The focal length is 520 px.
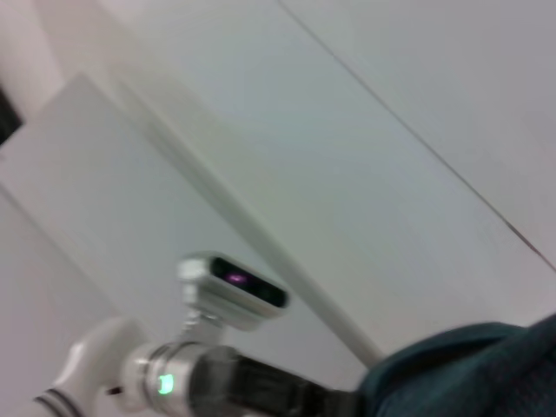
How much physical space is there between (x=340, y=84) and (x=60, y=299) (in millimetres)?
1006

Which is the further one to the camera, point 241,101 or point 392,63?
point 241,101

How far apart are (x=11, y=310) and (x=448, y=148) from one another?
1.177 metres

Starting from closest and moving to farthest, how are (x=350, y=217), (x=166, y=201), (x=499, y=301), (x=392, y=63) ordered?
(x=392, y=63)
(x=499, y=301)
(x=350, y=217)
(x=166, y=201)

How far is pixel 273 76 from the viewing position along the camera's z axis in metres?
0.735

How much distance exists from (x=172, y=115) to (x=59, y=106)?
14.46 inches

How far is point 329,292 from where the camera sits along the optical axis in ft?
3.814

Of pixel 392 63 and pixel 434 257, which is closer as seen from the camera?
pixel 392 63

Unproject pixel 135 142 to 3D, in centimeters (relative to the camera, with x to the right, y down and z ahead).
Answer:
(-36.2, -16.7, 129.4)

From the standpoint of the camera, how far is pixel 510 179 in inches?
21.20

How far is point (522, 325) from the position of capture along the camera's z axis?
0.704 meters

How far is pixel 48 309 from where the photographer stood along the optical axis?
52.29 inches

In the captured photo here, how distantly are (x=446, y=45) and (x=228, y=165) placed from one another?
0.663 meters

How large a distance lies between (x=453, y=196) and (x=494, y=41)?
219 mm

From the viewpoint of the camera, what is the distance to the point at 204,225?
4.224ft

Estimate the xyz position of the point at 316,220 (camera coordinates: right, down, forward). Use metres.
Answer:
(0.060, 0.018, 0.955)

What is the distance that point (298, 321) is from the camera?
1312 mm

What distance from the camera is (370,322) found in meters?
1.099

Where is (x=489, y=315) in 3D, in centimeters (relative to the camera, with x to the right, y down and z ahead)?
(28.7, 14.8, 74.2)

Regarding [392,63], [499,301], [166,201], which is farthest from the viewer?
[166,201]

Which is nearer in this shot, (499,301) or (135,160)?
(499,301)

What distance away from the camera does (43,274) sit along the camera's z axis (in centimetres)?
132.0

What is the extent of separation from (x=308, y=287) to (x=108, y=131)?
0.620 metres
